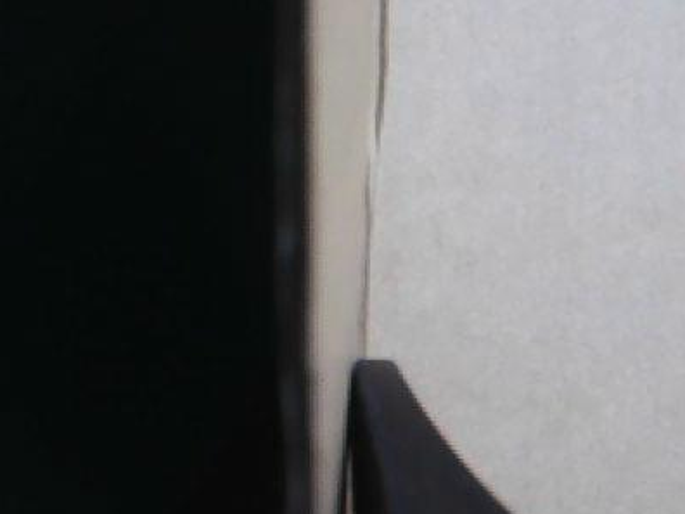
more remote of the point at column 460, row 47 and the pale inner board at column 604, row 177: pale inner board at column 604, row 177
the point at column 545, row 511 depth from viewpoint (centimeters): 18.4
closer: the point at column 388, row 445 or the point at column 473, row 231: point at column 388, row 445
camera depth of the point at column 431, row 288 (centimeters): 15.3
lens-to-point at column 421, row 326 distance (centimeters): 15.4
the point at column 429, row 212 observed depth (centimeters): 14.8
